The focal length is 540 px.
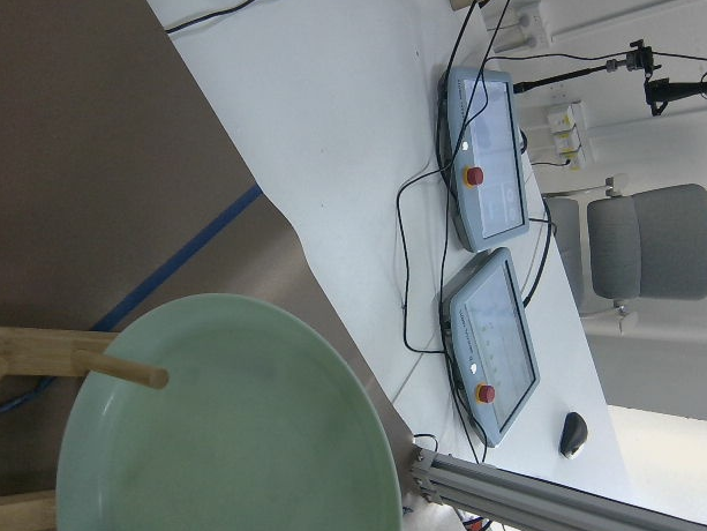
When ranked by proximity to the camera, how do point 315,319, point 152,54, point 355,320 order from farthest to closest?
point 355,320 > point 315,319 > point 152,54

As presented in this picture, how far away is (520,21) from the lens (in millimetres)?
2070

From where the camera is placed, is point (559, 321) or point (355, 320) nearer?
point (355, 320)

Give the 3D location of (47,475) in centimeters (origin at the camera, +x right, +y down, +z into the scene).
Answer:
(-19.5, 13.4, 33.8)

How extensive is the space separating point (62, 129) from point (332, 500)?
0.287 m

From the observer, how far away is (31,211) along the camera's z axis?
1.098ft

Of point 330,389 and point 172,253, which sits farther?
point 172,253

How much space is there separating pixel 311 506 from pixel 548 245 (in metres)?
1.023

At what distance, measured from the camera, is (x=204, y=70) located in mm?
542

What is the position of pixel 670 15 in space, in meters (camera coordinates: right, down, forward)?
(1.082, -0.853, 1.832)

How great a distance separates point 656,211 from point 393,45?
165.9 centimetres

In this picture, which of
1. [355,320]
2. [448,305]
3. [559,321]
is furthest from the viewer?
[559,321]

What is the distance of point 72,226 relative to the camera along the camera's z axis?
352 millimetres

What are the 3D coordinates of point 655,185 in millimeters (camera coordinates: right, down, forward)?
(1260, -334, 2245)

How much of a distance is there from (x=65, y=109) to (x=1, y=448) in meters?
0.217

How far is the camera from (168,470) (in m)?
0.264

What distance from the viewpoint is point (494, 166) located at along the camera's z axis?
36.63 inches

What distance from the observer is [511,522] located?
0.539 metres

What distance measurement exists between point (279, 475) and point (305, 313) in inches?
10.20

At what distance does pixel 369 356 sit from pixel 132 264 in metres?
0.412

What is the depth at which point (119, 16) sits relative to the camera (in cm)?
37.6

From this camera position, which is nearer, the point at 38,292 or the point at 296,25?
the point at 38,292

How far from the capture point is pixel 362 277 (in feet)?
2.364
